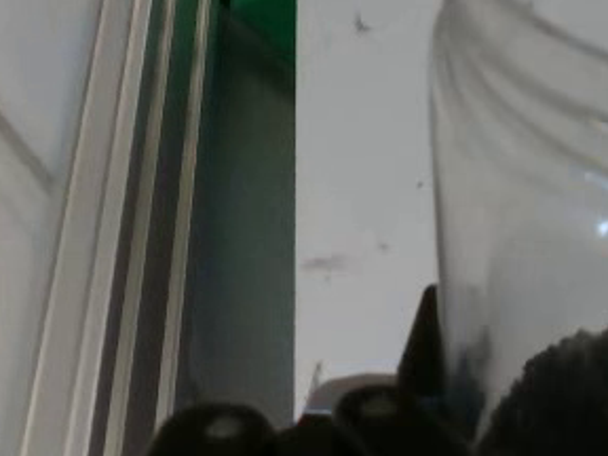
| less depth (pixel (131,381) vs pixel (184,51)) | pixel (131,381) |
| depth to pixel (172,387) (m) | 0.632 |
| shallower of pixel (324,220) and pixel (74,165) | pixel (324,220) |
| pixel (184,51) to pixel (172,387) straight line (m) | 0.227 |
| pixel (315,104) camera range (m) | 0.572 |
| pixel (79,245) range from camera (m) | 0.668 |
